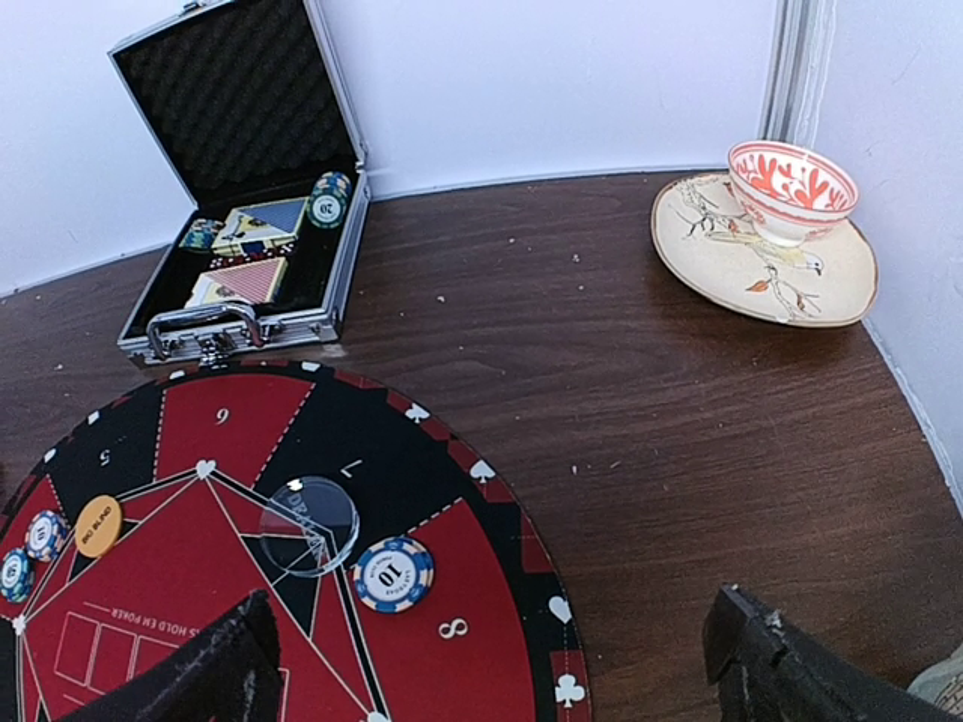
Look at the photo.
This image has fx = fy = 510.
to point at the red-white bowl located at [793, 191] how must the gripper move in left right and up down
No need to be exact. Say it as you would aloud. Right eleven inches, up three inches.
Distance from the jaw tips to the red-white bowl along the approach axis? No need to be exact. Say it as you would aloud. Fourteen inches.
